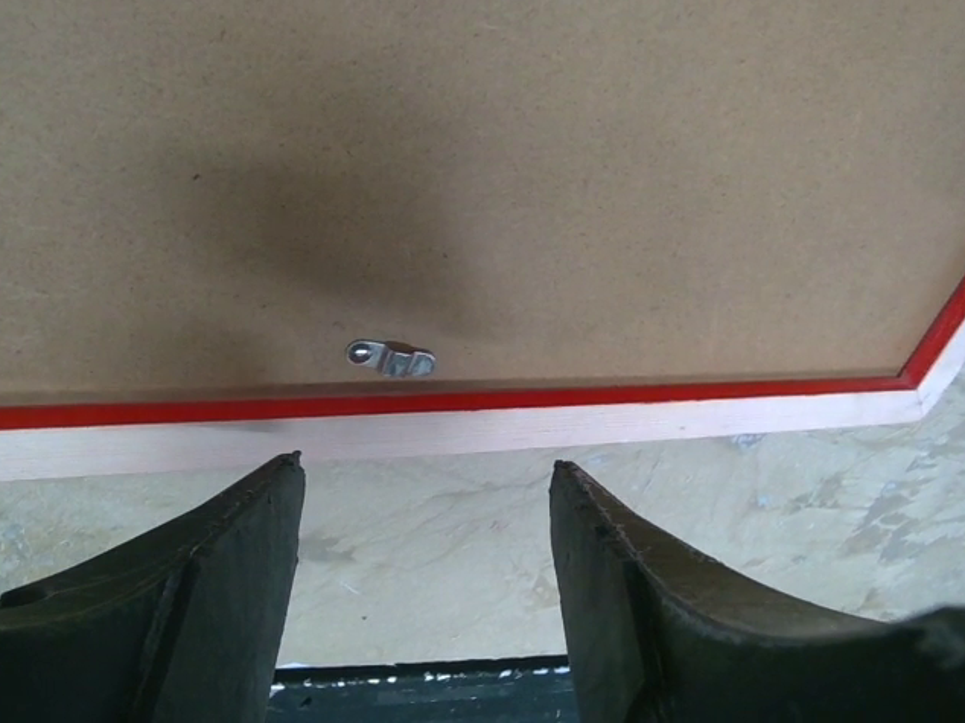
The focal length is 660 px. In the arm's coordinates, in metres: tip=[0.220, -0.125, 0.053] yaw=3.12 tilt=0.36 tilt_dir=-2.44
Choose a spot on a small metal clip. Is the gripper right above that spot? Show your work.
Small metal clip: pixel (401, 361)
Spot straight below the gripper: (404, 406)
Error right in the image ≈ 0.001 m
Error up in the image ≈ 0.011 m
Image right, in the arm's axes = (cos(yaw), sin(yaw)) = (cos(3.12), sin(3.12)) = (-1.000, 0.022)
Image up, in the arm's axes = (-sin(yaw), cos(yaw)) = (-0.022, -1.000)
Move = error right × image right + error up × image up = 0.001 × (-1.000, 0.022) + 0.011 × (-0.022, -1.000) = (-0.001, -0.011) m
Goal = tip + move = (0.220, -0.125) + (-0.001, -0.011) = (0.219, -0.136) m
Length of the move = √((-0.001)² + (-0.011)²) = 0.011 m
Lined up (within 0.02 m)? 0.011 < 0.02, so yes
